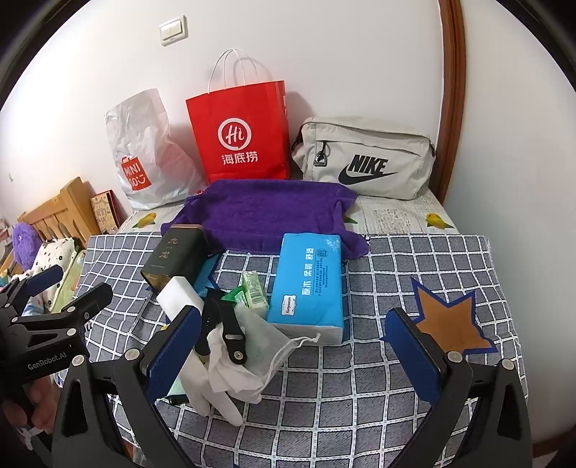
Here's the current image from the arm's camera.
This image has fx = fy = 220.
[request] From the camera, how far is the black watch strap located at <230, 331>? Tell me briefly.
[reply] In camera coordinates, the black watch strap located at <230, 331> has a depth of 23.1 cm.
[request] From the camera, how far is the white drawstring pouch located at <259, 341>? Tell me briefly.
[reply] In camera coordinates, the white drawstring pouch located at <259, 341> has a depth of 22.5 cm.
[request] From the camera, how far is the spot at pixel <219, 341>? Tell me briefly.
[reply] In camera coordinates, the spot at pixel <219, 341> has a depth of 22.0 cm.
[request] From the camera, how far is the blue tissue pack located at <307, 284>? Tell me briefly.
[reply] In camera coordinates, the blue tissue pack located at <307, 284> has a depth of 26.9 cm.
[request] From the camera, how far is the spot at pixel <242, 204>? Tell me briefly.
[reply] In camera coordinates, the spot at pixel <242, 204> has a depth of 51.6 cm.
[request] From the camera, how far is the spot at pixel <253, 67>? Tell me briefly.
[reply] In camera coordinates, the spot at pixel <253, 67> has a depth of 45.5 cm.
